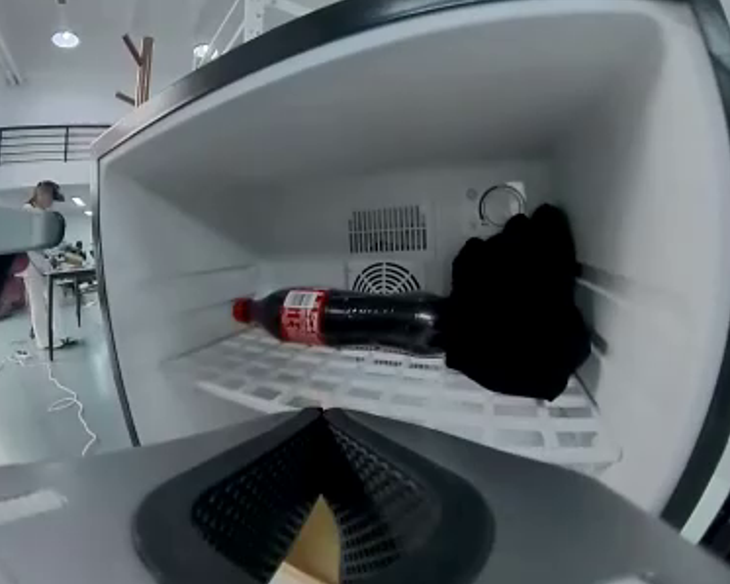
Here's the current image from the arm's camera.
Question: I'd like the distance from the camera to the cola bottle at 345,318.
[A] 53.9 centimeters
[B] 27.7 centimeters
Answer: [B] 27.7 centimeters

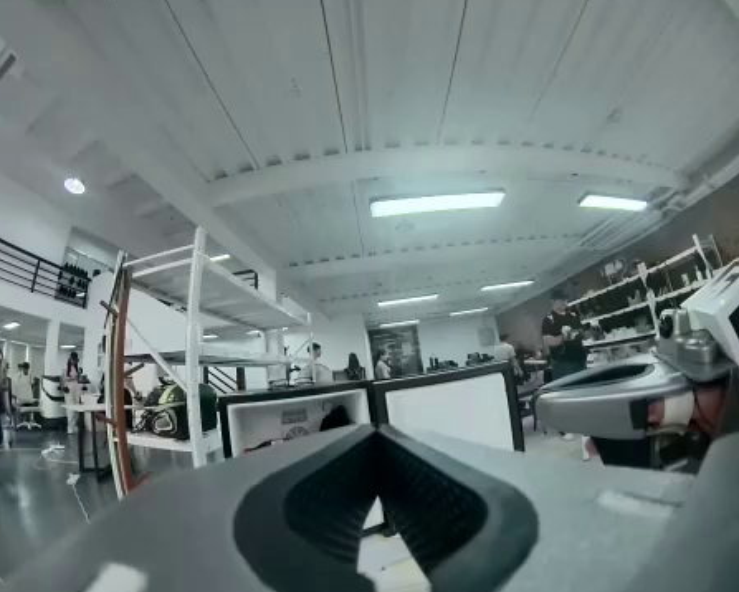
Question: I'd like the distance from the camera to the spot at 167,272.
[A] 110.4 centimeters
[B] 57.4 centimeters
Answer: [A] 110.4 centimeters

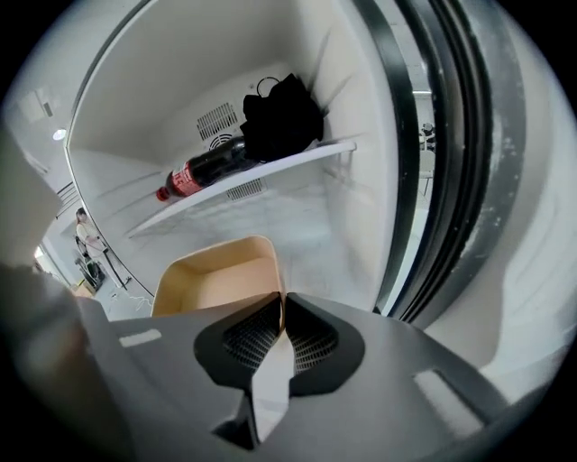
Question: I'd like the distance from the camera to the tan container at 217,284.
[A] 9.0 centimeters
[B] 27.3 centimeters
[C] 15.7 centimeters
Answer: [C] 15.7 centimeters

